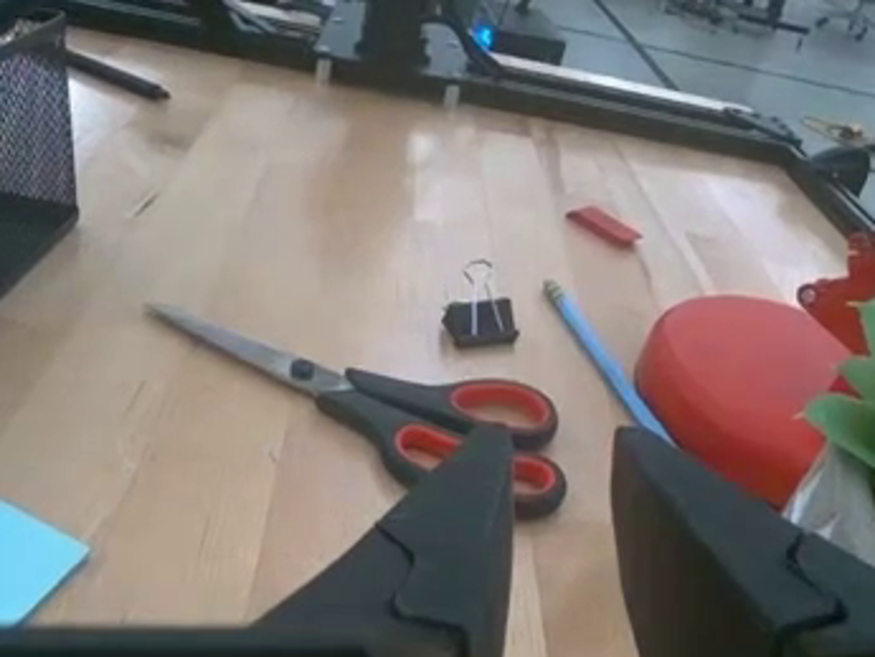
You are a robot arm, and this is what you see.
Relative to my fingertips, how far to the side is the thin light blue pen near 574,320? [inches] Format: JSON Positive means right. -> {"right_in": 1.5}
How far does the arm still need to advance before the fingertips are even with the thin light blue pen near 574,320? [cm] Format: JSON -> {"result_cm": 30.1}
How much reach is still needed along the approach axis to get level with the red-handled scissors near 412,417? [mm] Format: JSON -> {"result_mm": 196}
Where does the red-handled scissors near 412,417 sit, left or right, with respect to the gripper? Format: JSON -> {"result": "left"}
